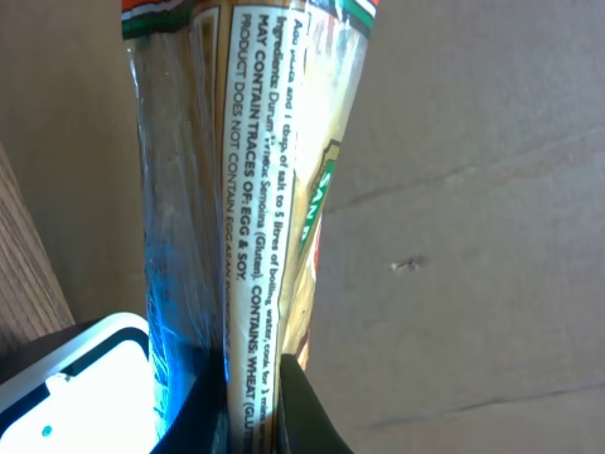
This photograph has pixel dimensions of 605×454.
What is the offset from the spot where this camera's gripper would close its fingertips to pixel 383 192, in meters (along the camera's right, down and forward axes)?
(0.059, -0.056, 0.161)

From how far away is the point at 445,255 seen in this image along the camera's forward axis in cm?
25.7

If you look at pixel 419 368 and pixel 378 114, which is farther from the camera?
pixel 419 368

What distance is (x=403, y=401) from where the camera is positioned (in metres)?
0.275

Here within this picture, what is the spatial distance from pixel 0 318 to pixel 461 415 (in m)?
0.286

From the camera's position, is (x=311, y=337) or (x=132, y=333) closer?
(x=132, y=333)

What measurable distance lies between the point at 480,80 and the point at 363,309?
5.95 inches

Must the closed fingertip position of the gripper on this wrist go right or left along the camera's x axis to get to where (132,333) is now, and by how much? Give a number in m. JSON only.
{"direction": "left", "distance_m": 0.072}

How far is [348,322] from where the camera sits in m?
0.271

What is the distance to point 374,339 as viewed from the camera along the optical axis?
0.888ft

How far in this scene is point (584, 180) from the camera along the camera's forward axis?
243 millimetres

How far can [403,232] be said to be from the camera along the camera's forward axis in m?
0.258

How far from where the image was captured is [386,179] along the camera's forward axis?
10.00 inches

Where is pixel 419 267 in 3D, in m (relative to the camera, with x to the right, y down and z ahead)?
(0.071, 0.025, 0.260)

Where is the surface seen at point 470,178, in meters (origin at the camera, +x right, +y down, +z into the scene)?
(0.097, -0.028, 0.249)

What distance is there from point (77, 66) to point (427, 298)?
278 millimetres

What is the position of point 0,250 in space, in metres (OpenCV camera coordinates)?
(-0.180, 0.014, 0.225)

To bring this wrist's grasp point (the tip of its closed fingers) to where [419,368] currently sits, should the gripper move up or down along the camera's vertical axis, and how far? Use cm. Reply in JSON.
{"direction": "down", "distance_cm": 5.6}

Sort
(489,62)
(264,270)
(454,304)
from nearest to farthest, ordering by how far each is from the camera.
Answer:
1. (264,270)
2. (489,62)
3. (454,304)

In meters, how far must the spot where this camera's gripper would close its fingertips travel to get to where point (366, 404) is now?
0.209

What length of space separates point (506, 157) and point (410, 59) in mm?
78

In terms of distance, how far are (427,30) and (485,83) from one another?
0.044 meters

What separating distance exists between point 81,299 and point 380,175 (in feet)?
0.726

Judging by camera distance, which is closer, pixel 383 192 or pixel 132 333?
pixel 132 333

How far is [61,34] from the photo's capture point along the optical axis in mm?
262

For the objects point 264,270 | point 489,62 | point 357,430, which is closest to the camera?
point 264,270

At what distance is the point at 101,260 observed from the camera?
0.926 feet
